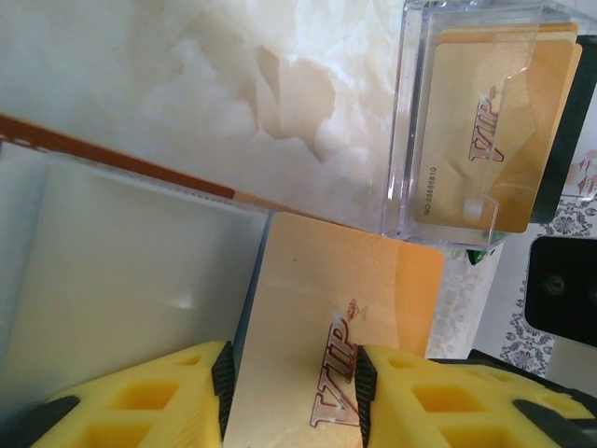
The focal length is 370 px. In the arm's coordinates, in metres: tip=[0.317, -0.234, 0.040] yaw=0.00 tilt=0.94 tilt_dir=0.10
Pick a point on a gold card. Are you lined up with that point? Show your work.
Gold card: pixel (345, 281)
Spot straight below the gripper: (295, 361)
Gap right in the image ≈ 0.013 m
Gap up in the image ≈ 0.020 m
Image right, in the arm's axes = (cos(yaw), sin(yaw)) = (cos(0.00), sin(0.00)) = (1.000, 0.000)
Image up, in the arm's axes = (-sin(yaw), cos(yaw)) = (0.000, 1.000)
Move = gap right × image right + gap up × image up = 0.013 × (1.000, 0.000) + 0.020 × (0.000, 1.000) = (0.013, 0.020) m
Goal = tip + move = (0.317, -0.234) + (0.013, 0.020) = (0.330, -0.214) m
Length of the move = √(0.013² + 0.020²) = 0.024 m
Lined up (within 0.02 m)? 0.024 ≥ 0.02, so no
